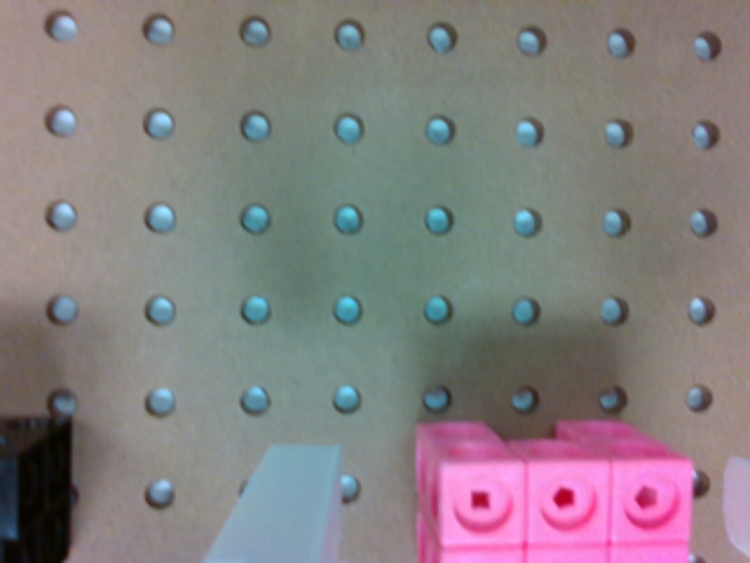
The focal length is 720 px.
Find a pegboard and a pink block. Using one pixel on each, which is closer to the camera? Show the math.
Pegboard: at (113, 76), depth ≈ 19.2 cm
Pink block: at (568, 475), depth ≈ 16.5 cm
Comparison: 16.5 < 19.2
Closer: pink block
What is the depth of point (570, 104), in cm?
20.2
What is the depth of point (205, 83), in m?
0.19
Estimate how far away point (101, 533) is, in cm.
19.6
